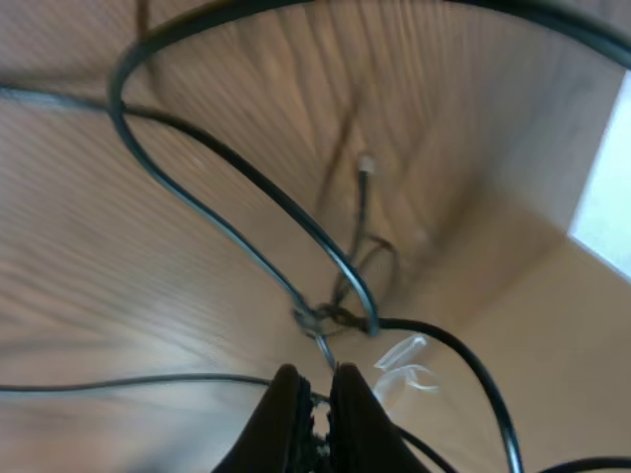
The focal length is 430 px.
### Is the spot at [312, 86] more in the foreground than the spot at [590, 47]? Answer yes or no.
yes

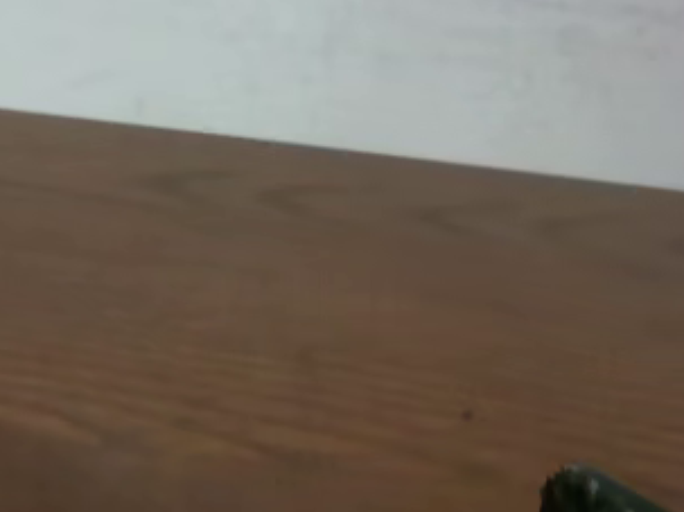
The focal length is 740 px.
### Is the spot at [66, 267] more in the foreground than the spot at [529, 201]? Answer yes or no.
yes

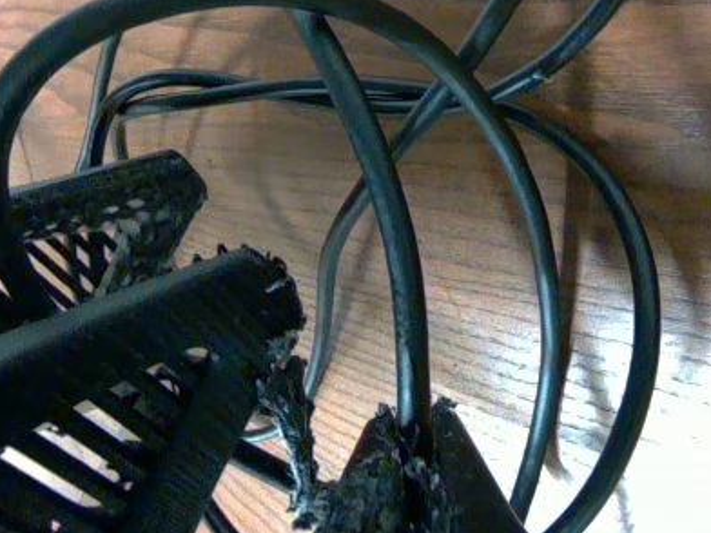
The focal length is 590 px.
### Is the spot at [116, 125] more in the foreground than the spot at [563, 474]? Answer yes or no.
no

